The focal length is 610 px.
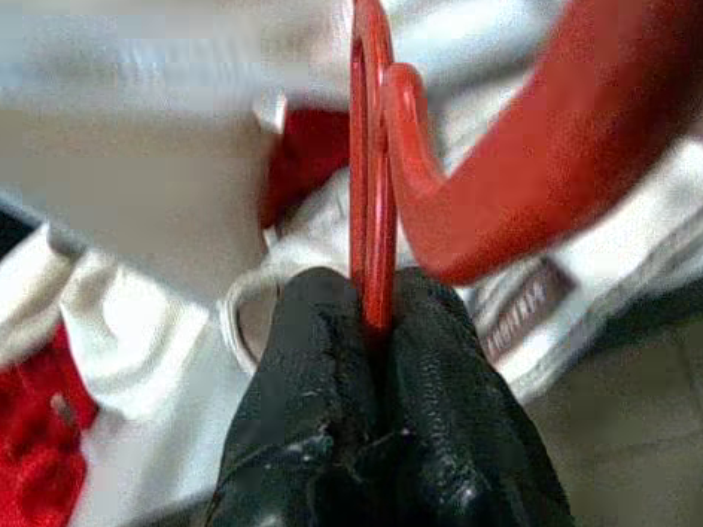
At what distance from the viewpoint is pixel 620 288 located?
0.522 feet

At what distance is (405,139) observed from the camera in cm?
6.4

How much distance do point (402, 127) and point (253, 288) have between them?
0.139 metres

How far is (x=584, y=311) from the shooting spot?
166 millimetres

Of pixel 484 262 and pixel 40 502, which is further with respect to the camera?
pixel 40 502

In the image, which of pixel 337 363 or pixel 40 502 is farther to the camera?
pixel 40 502

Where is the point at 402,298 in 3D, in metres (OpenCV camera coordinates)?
(0.007, 0.005, 0.082)

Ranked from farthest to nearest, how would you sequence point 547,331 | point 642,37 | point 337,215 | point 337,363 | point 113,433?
point 113,433, point 337,215, point 547,331, point 337,363, point 642,37

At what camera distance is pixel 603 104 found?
4.4 centimetres

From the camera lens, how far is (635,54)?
4.3 cm

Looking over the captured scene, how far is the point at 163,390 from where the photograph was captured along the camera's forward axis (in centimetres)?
43.0

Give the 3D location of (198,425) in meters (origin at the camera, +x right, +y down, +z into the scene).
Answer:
(-0.088, 0.092, 0.347)

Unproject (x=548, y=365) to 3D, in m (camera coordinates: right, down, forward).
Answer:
(0.056, 0.029, 0.179)

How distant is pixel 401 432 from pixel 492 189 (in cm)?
2.8

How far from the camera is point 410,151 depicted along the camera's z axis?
6.2cm

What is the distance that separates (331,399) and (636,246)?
117 millimetres

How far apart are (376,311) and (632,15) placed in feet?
0.150

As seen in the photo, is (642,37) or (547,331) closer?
(642,37)

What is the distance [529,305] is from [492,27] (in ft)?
0.283

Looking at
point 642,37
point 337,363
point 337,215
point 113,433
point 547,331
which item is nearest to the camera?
point 642,37

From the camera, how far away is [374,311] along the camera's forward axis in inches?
3.08

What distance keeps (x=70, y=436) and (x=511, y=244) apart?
59.9 cm

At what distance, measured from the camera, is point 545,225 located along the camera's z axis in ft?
0.154
